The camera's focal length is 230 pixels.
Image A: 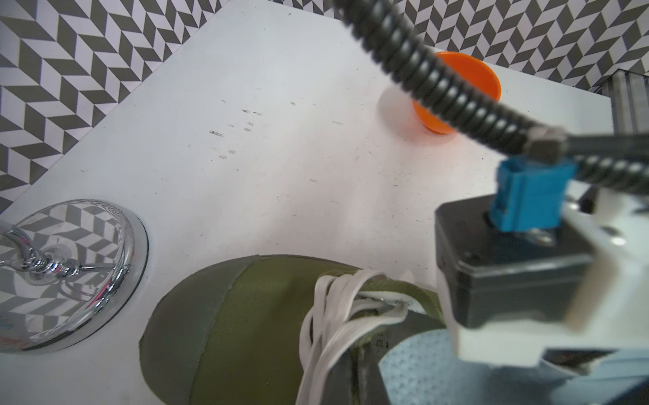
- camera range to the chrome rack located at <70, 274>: 22.4 centimetres.
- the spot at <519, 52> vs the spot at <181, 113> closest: The spot at <181, 113>.
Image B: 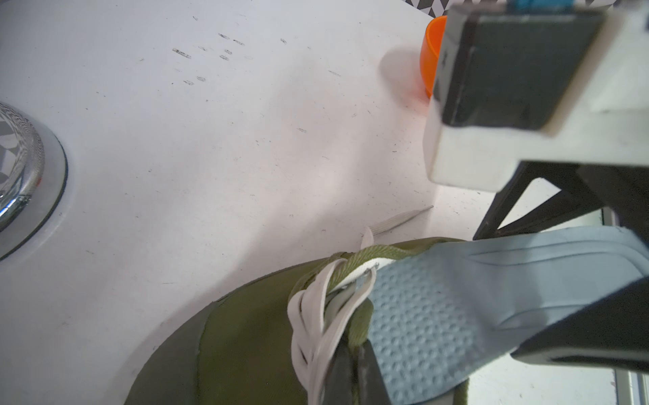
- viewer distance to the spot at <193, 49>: 26.7 centimetres.
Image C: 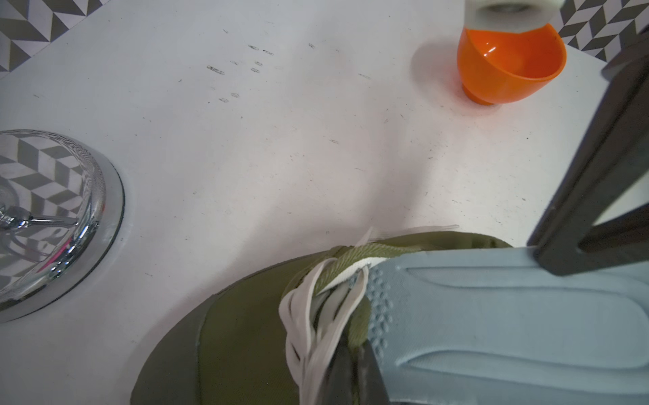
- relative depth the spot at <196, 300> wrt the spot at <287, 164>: -4.8 centimetres.
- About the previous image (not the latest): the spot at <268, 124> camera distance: 24.6 centimetres.
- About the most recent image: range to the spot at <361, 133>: 25.1 centimetres.
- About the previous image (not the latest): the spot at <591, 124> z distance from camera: 6.4 centimetres.
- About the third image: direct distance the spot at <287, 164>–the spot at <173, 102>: 14.4 centimetres.
